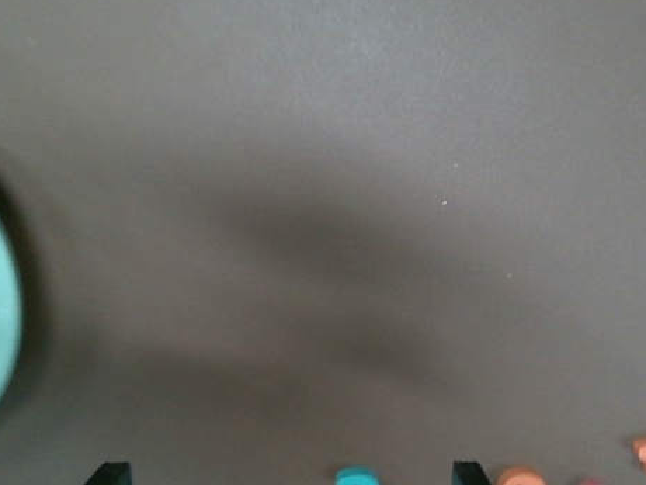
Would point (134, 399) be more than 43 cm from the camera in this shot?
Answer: No.
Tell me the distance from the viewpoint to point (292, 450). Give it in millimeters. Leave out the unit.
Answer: 289
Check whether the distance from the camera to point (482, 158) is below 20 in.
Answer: Yes.
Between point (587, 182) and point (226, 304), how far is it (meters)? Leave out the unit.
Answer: 0.183
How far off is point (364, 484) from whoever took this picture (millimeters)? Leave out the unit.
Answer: 287
